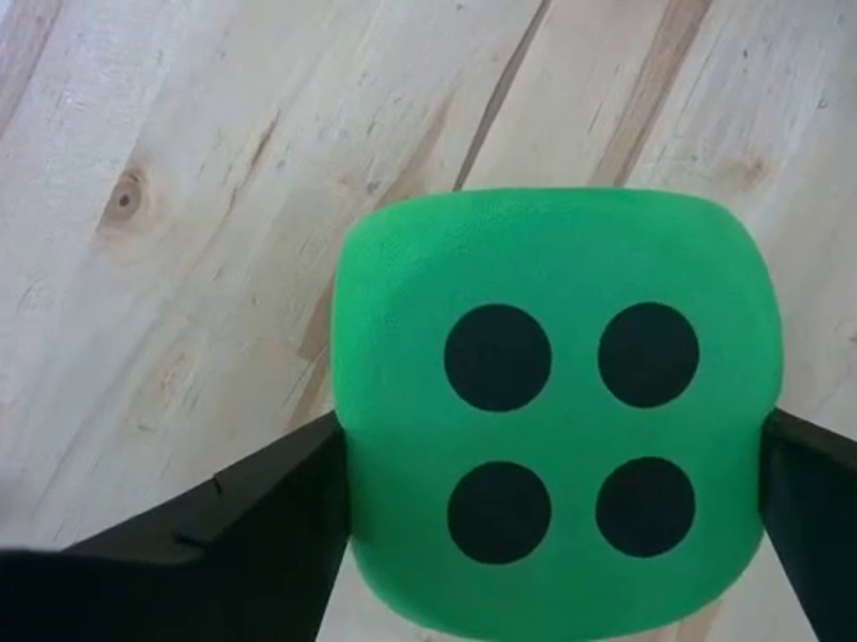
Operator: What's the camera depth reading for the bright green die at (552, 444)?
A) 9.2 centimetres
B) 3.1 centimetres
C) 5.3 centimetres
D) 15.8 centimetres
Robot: A
